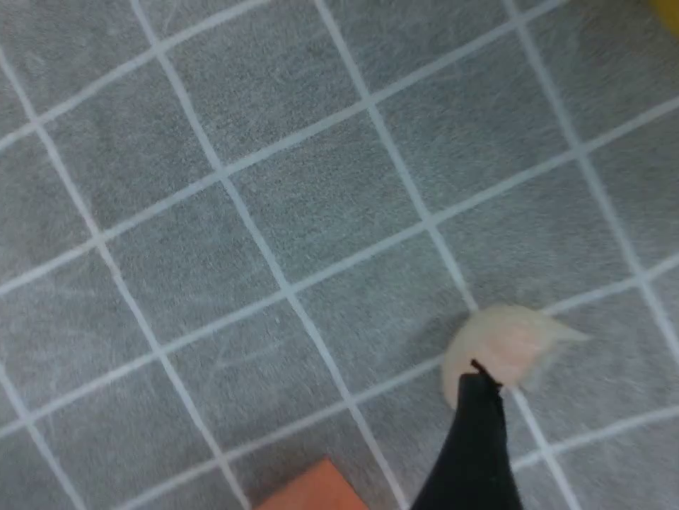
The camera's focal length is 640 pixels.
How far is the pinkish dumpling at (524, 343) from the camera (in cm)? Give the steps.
Actual span ≈ 4.2 cm
Endpoints: (439, 364), (578, 330)
Span in pixels = √((578 − 439)² + (364 − 330)²) = 143 px
Distance = focal length × actual span / span in pixels = 640 × 4.2 / 143 = 18.8 cm
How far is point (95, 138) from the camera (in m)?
0.19
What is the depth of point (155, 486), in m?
0.21
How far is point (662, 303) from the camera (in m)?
0.18
